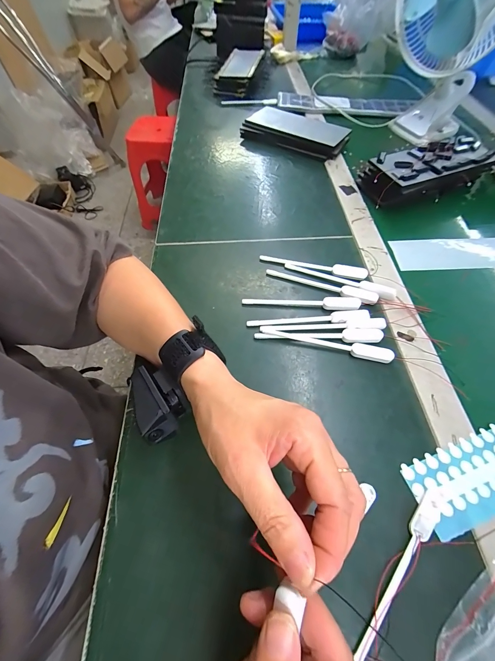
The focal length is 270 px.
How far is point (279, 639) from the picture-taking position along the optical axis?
12.8 centimetres

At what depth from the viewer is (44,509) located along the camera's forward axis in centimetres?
21.5

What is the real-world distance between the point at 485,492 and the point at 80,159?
2.23m

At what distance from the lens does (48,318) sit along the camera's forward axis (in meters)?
0.22

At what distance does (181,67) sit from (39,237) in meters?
1.54

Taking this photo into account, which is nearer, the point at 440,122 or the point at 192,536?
the point at 192,536

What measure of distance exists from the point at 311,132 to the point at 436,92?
0.27 metres

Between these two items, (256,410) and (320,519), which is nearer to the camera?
(320,519)

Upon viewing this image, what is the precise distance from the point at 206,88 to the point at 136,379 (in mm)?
801

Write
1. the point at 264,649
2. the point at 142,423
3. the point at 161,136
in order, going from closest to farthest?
the point at 264,649 → the point at 142,423 → the point at 161,136

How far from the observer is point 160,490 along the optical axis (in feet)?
0.80

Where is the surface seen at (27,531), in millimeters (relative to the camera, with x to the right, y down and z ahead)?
(-161, 147, 200)

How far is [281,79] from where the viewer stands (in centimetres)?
76.4

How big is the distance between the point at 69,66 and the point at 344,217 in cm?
201.0

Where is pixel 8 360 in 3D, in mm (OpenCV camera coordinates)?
(-176, 22, 201)

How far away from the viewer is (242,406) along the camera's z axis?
0.18 meters

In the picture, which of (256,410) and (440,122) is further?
(440,122)

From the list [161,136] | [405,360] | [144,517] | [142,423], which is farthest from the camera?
[161,136]

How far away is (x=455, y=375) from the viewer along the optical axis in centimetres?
29.7

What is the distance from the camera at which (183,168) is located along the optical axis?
1.674 feet

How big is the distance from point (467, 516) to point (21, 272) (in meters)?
0.40

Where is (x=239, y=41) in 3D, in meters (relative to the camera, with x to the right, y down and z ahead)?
(-0.022, -0.801, 0.757)

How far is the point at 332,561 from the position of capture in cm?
13.3
